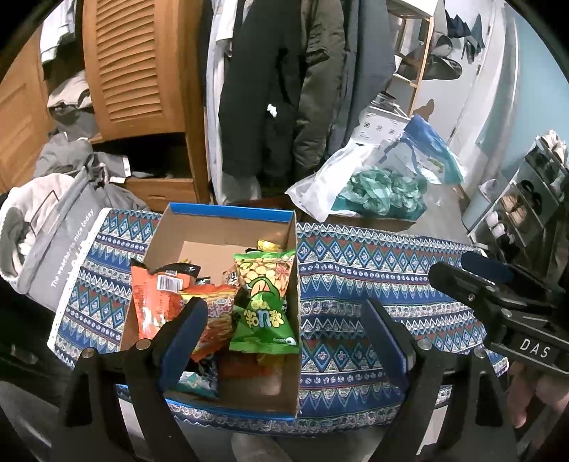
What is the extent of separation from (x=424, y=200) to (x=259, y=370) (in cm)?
63.9

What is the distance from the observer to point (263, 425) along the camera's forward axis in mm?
241

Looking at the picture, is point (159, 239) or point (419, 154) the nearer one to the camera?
point (159, 239)

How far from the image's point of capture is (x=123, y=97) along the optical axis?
453 millimetres

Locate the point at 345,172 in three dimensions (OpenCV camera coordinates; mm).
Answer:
(174, -185, 569)

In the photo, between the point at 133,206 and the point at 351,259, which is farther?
the point at 133,206

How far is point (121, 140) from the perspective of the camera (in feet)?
2.312

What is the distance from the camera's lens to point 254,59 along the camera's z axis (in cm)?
39.5

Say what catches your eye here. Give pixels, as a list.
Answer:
- slatted wooden door [139, 68]

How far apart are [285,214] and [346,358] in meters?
0.264

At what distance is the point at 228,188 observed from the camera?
77.0cm

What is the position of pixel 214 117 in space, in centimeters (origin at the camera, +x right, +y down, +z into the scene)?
(-20.6, -36.5, 55.4)

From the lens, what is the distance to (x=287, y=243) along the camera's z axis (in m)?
0.409

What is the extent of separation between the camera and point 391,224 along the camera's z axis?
2.113 feet

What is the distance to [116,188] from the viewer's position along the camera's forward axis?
720 millimetres

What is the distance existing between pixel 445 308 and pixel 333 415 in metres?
0.368

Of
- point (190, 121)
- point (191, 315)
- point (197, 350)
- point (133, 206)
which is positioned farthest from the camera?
point (133, 206)

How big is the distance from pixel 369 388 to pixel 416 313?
20.0 cm
